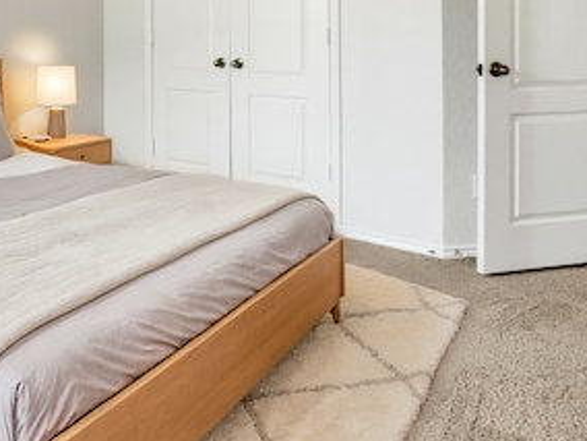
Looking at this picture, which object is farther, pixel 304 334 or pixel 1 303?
pixel 304 334

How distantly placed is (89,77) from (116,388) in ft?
11.4

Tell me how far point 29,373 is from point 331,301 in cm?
155

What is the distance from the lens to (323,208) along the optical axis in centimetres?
266

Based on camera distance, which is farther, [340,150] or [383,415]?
[340,150]

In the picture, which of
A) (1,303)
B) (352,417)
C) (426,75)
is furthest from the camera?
(426,75)

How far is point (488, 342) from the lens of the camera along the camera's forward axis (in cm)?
277

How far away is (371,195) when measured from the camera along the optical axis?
388cm

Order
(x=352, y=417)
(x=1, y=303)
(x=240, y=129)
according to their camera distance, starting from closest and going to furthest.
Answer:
(x=1, y=303), (x=352, y=417), (x=240, y=129)

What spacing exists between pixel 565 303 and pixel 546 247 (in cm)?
47

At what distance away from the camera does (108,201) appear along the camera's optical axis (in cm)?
235

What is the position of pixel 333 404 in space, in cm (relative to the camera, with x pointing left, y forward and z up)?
(-10, 221, -57)

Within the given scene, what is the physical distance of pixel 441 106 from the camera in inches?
140

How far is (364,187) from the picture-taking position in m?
3.88

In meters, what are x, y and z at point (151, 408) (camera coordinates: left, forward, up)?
(0.34, 1.53, -0.43)

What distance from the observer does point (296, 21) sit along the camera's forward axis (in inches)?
152

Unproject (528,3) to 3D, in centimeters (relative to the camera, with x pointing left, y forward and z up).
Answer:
(-114, 332, 110)

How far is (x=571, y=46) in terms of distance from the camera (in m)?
3.45

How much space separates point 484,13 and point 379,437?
7.01ft

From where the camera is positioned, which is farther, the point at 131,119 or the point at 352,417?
the point at 131,119

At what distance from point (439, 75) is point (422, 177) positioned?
0.56 m

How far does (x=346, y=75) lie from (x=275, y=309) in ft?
6.68

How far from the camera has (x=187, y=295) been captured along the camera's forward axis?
1722 mm
